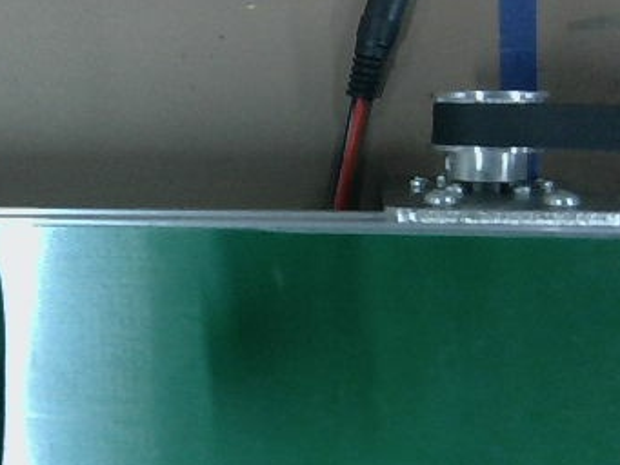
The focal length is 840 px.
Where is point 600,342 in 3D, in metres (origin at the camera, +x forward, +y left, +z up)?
(0.181, -0.060, -0.023)

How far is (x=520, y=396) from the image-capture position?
184 mm

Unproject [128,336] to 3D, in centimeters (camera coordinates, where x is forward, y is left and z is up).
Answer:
(18.6, 4.0, -2.3)

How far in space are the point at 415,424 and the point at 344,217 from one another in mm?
48

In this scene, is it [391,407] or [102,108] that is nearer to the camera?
[391,407]

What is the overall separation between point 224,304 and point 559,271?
0.071m

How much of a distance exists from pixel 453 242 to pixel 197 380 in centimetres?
6.4

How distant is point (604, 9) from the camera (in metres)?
0.232

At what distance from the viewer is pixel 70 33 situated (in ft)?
0.786

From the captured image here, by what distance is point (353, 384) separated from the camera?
0.608 feet

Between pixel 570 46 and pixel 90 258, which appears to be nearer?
pixel 90 258

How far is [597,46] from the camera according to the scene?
0.234m

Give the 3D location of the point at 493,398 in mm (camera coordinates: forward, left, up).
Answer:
(184, -39, -36)

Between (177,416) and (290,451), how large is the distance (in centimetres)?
2.6

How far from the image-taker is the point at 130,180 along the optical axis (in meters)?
0.245

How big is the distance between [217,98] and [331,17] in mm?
40

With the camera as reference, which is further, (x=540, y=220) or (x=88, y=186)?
(x=88, y=186)

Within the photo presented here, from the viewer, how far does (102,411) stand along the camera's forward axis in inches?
7.45

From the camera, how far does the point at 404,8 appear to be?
0.754 feet

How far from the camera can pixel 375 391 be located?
0.608 ft

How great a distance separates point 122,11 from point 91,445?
12.2 cm
